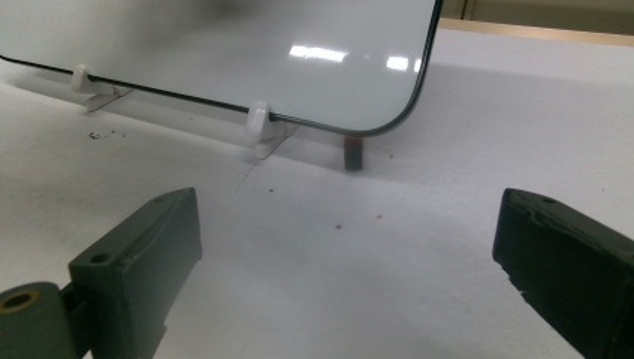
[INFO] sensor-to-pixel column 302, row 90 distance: 155 mm
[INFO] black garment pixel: black garment not found
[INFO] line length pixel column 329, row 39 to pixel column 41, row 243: 188 mm
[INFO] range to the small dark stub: 195 mm
